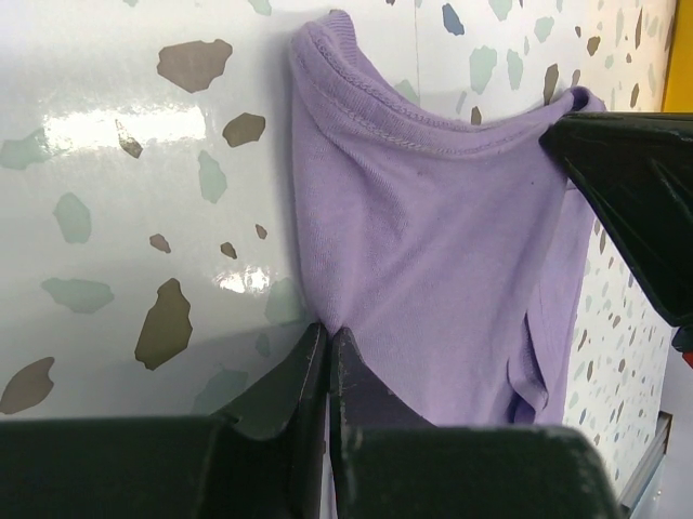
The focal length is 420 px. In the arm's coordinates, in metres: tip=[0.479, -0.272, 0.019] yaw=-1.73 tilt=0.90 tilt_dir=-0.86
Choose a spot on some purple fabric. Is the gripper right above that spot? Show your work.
Purple fabric: at (444, 231)
Where the gripper would land: (320, 327)
Offset right in the image ≈ 0.062 m
Offset up in the image ≈ 0.031 m
Image right, in the arm's axes = (cos(yaw), sin(yaw)) = (cos(-1.73), sin(-1.73)) = (-0.159, -0.987)
Image up, in the arm's axes = (-sin(yaw), cos(yaw)) = (0.987, -0.159)
Move = offset right × image right + offset up × image up = 0.062 × (-0.159, -0.987) + 0.031 × (0.987, -0.159) = (0.021, -0.066) m
Goal = tip + move = (0.479, -0.272) + (0.021, -0.066) = (0.500, -0.338) m
Distance to move = √(0.021² + (-0.066)²) = 0.069 m
Lined up (within 0.02 m)? 0.069 ≥ 0.02, so no
